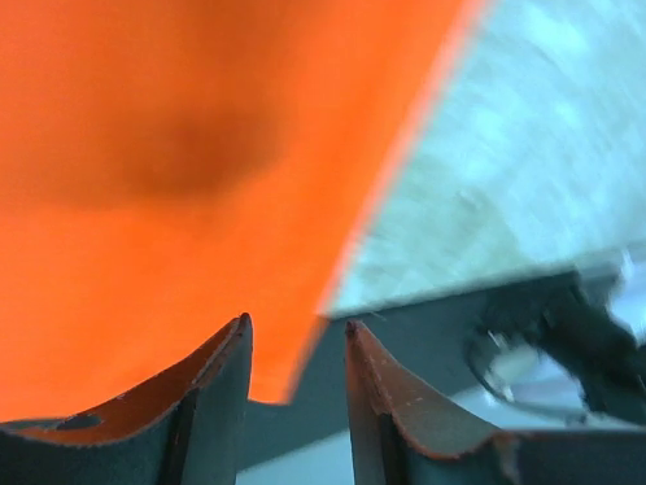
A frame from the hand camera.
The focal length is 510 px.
d(the spot at (x=299, y=418), the spot at (x=142, y=20)) (centimeters) ... 26.5
far object the spot at (x=299, y=418) vs the spot at (x=247, y=17) ... spot at (x=299, y=418)
dist the spot at (x=29, y=52) to the spot at (x=485, y=343) (centimeters) ... 38.2
range to the spot at (x=632, y=30) (centimeters) ... 32.3
viewer distance to the spot at (x=29, y=52) (centimeters) ... 15.8
camera-nearest of the spot at (x=485, y=343) and the spot at (x=526, y=60) ... spot at (x=526, y=60)
